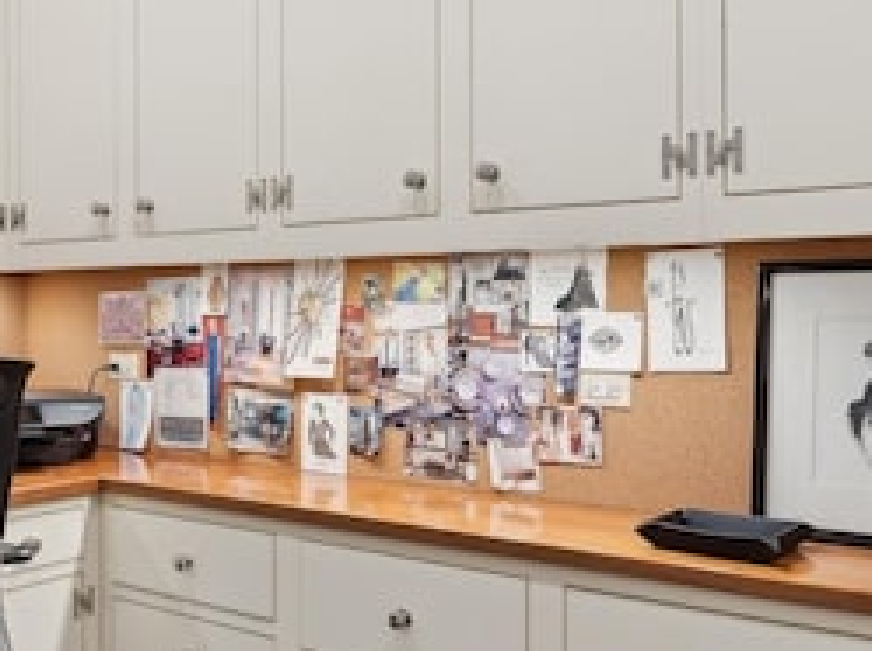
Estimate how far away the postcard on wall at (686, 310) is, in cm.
210.0
